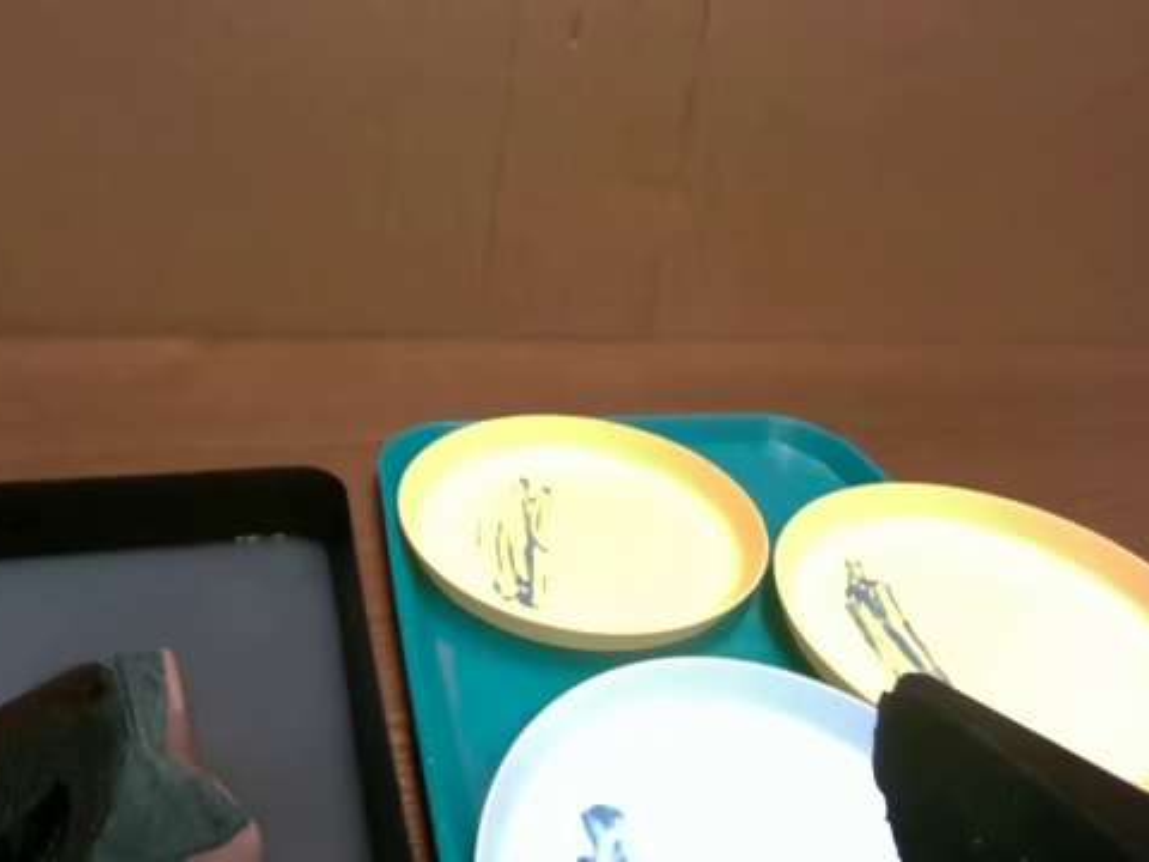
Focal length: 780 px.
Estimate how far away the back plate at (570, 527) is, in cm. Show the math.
Real size: about 18.4 cm
Edges: (403, 532), (767, 532)
Apparent size = 767 - 403 = 364 px
Depth = focal length * real size / apparent size = 780 * 18.4 / 364 = 39.4 cm
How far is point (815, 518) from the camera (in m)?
0.405
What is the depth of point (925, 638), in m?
0.357
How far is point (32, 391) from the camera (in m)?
0.492
